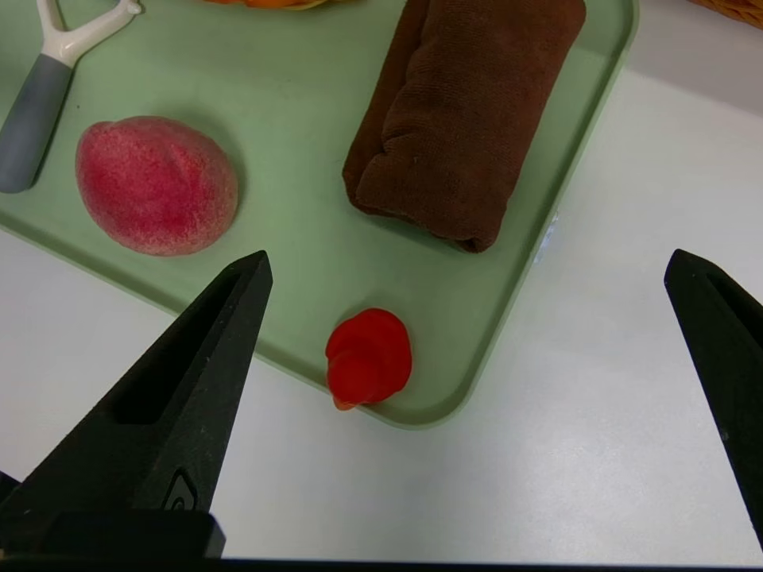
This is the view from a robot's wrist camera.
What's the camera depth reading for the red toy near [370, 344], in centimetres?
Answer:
26.4 cm.
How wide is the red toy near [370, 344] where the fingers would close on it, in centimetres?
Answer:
4.3 cm.
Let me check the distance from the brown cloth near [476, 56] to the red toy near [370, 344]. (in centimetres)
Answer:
14.4 cm.
